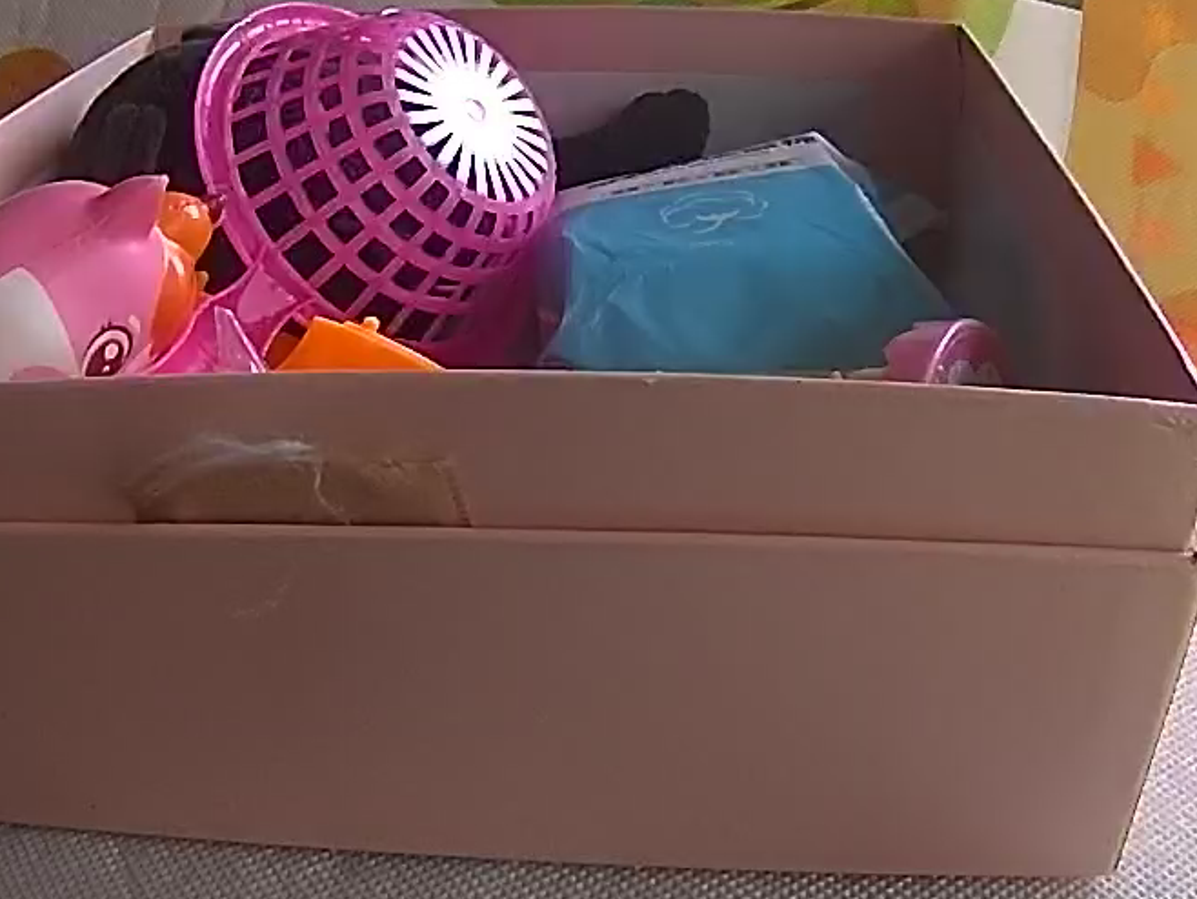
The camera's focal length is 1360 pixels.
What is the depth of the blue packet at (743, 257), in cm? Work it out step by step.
Physical size: about 5.9 cm
Edges: (540, 269), (903, 249)
Size in the image = sqrt((903 - 540)^2 + (269 - 249)^2) = 364 px
Distance = focal length * physical size / size in the image = 1360 * 5.9 / 364 = 22.0 cm
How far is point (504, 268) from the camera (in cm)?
23.4
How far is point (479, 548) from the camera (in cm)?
14.2
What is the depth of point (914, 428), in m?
0.132
